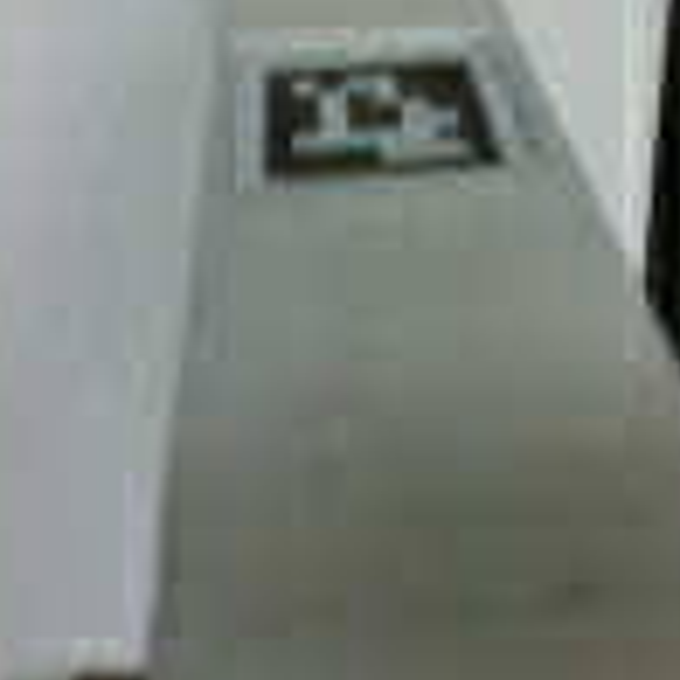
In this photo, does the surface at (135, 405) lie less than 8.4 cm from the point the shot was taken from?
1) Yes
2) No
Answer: 2
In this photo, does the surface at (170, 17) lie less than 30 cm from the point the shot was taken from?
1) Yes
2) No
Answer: 1
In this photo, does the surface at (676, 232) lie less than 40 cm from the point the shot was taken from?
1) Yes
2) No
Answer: 1
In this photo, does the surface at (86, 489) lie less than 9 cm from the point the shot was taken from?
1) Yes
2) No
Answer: 2
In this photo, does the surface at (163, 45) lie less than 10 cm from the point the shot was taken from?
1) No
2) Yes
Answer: 1
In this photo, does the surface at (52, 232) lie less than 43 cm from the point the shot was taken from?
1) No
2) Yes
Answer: 2
